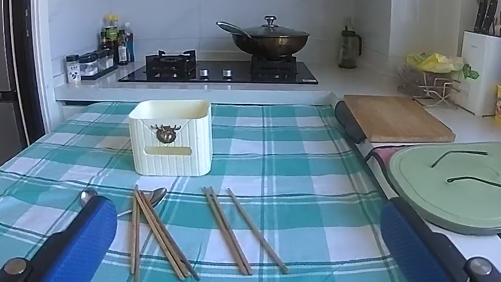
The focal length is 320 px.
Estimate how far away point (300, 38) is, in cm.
124.4
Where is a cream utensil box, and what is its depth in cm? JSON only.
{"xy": [169, 131], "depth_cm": 60.9}
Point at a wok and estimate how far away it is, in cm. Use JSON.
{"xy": [268, 41], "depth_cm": 119.9}
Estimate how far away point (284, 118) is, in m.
0.98
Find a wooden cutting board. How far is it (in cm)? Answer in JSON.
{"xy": [387, 119], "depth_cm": 73.0}
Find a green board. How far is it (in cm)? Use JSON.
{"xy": [482, 187], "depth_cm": 40.6}
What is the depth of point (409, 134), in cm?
64.2
